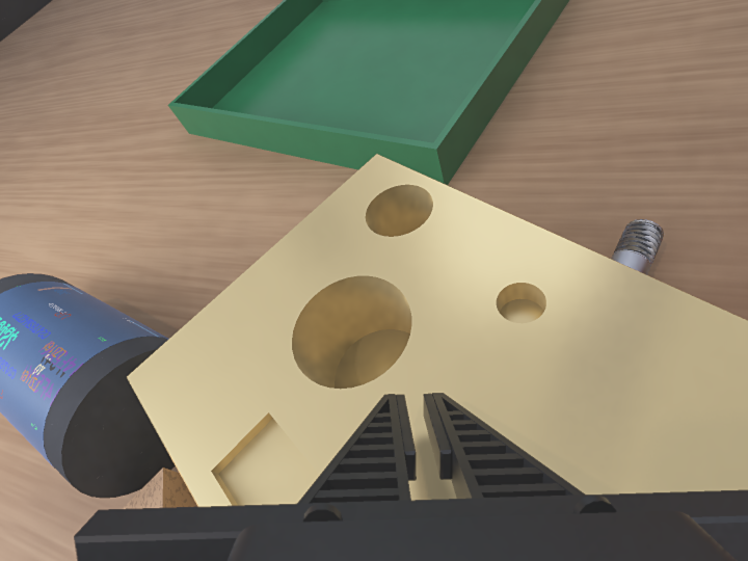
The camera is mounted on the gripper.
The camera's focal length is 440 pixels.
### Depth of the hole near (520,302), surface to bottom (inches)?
0.4

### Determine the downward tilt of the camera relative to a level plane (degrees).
51

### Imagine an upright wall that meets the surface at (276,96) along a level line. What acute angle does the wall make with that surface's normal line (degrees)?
0

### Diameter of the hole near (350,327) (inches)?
1.7

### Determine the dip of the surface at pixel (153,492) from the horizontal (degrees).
30

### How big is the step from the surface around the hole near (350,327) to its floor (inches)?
1.7

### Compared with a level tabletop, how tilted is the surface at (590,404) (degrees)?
0

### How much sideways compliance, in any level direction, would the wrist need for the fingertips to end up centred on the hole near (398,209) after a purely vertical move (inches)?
3.4

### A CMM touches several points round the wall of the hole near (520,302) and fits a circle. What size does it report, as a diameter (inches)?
0.6

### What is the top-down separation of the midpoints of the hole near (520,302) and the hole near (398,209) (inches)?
2.5

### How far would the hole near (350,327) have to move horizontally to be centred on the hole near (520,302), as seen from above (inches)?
2.3

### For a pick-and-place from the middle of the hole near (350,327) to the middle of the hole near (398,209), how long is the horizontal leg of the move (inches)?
2.2

